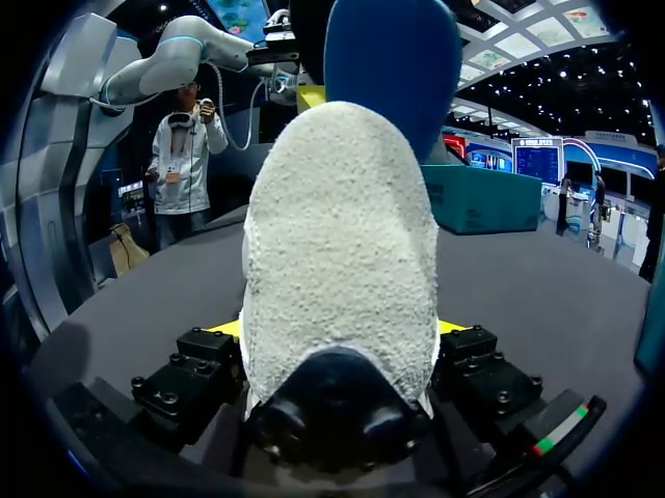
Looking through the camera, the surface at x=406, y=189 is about 6 centimetres away.
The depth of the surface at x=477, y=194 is 37 centimetres.
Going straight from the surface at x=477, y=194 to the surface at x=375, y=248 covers 43 centimetres.
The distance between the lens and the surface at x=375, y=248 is 6 centimetres.
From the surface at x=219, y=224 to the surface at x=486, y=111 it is 799 centimetres.
